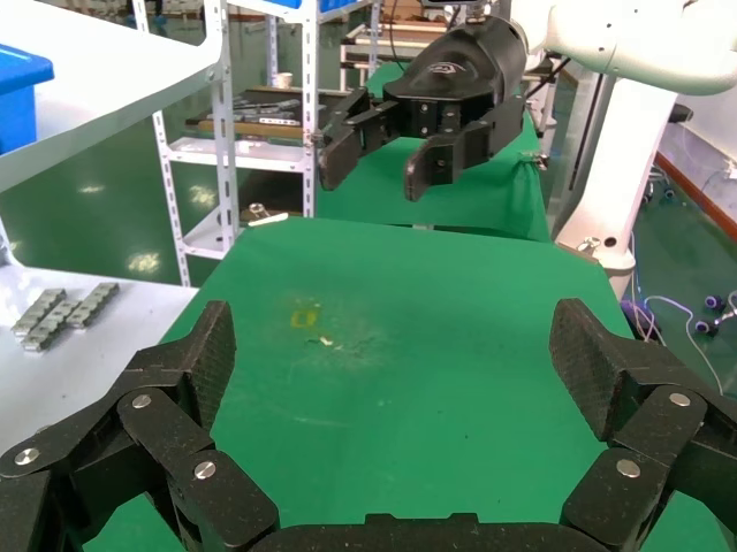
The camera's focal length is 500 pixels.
Estimate the camera's range to the spot at (713,232). In metres, please.
3.20

Estimate the camera's range to the spot at (174,266). In metres, please.
2.37

Estimate the camera's range to the spot at (486,472). In metres, please.
0.49

